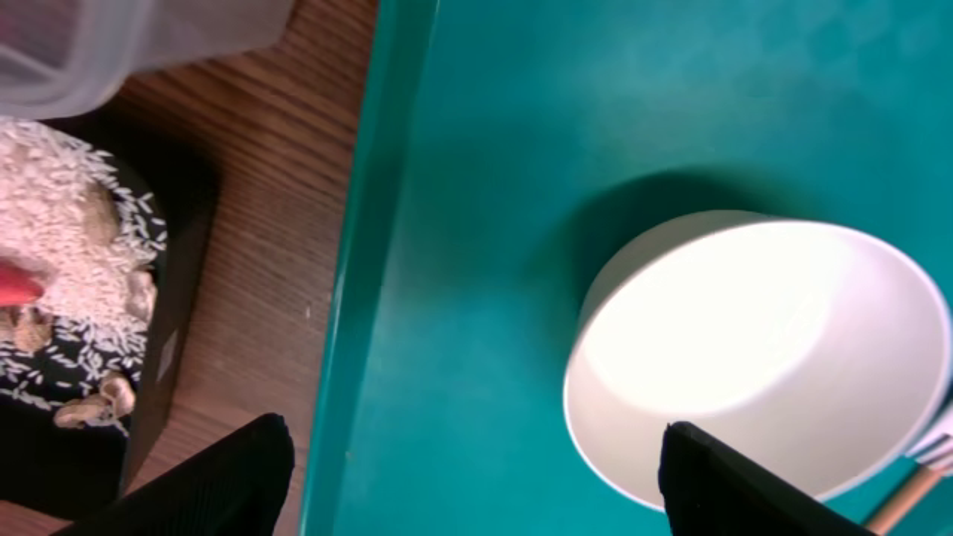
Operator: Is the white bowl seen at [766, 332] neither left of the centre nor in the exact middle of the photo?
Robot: yes
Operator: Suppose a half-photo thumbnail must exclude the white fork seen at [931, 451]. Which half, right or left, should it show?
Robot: left
